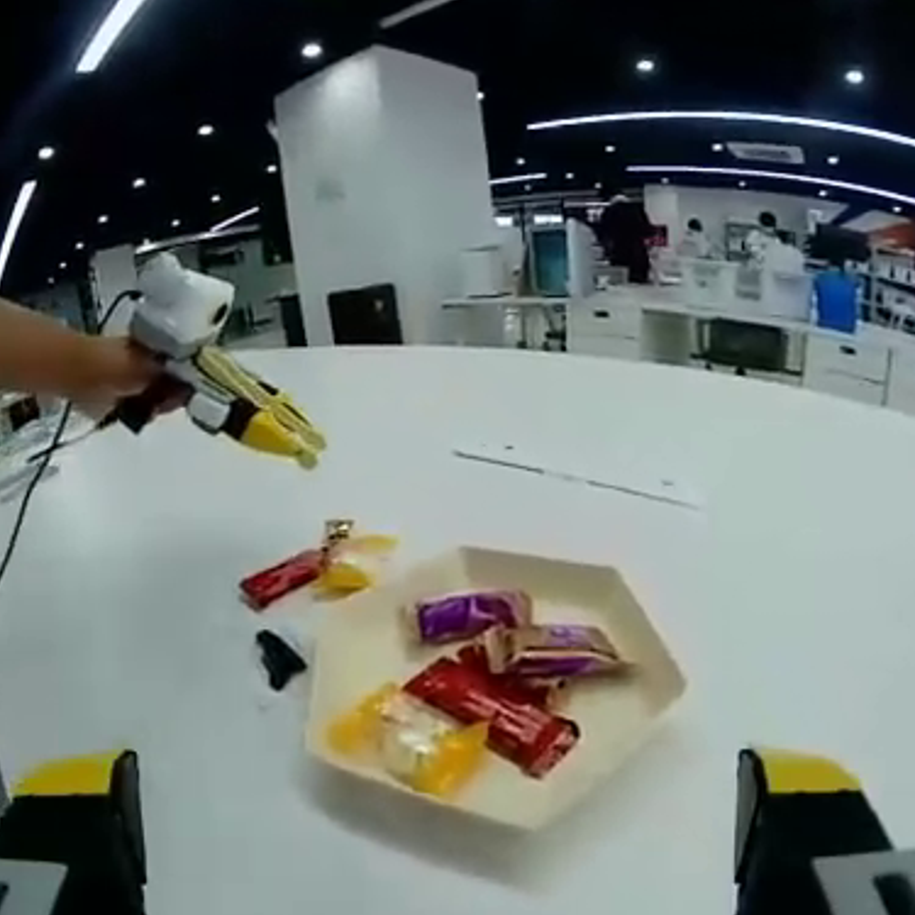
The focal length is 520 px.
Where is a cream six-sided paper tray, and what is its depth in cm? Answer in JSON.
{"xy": [364, 647], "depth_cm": 32.4}
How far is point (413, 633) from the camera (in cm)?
33.3
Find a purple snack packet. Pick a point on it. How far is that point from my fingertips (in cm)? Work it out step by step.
Where the fingertips would meet: pixel (483, 740), depth ~ 12.8 cm
Purple snack packet: pixel (457, 616), depth ~ 31.9 cm
Ahead = object depth - fingertip depth = 31.9 - 12.8 = 19.1 cm
Right of the fingertips ~ -0.1 cm
Down from the fingertips ~ -0.2 cm
Total distance = sqrt(ahead**2 + right**2 + down**2) = sqrt(19.1**2 + (-0.1)**2 + (-0.2)**2) = 19.1 cm
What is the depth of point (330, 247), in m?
2.938
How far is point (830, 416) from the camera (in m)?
0.659
